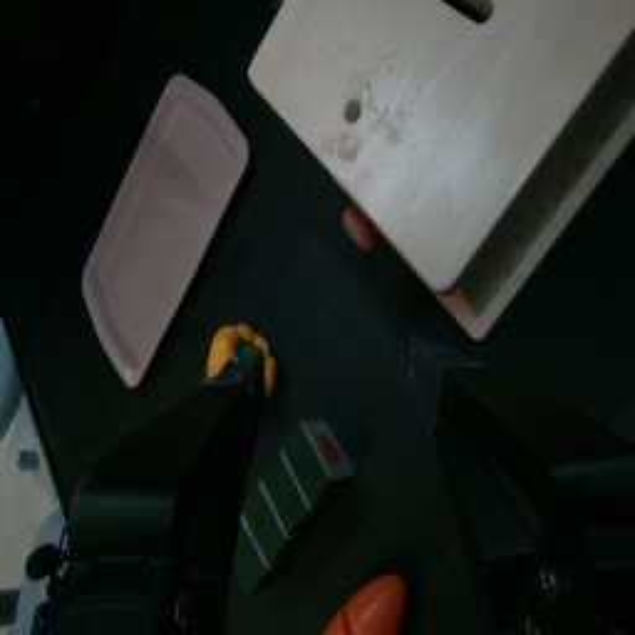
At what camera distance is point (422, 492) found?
9.58 inches

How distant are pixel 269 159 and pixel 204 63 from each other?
0.482 ft

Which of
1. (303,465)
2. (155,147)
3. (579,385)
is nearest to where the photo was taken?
(579,385)

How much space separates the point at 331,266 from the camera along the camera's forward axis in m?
0.30

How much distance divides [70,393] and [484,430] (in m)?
0.50

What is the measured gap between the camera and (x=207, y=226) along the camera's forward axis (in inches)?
14.53

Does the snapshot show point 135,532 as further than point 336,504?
No

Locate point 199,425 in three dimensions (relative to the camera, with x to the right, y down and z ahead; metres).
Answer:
(-0.028, 0.019, 0.092)

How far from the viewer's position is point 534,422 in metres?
0.08

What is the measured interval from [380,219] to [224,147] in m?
0.24

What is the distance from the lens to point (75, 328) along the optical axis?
1.574 feet

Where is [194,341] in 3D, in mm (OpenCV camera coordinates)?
(-115, 16, 367)

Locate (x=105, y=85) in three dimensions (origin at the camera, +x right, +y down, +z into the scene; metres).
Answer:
(-0.293, -0.243, 0.535)

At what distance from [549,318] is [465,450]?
141 mm

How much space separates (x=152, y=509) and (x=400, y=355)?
212 millimetres

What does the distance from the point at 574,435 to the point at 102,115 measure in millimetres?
607

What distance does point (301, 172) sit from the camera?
1.095 feet

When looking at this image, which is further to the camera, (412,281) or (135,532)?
(412,281)

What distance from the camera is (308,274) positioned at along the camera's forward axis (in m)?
0.31

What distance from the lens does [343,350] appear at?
0.943ft

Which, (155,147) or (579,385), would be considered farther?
(155,147)

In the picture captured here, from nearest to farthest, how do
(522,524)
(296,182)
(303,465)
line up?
(522,524)
(303,465)
(296,182)

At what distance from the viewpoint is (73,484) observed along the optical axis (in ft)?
1.43
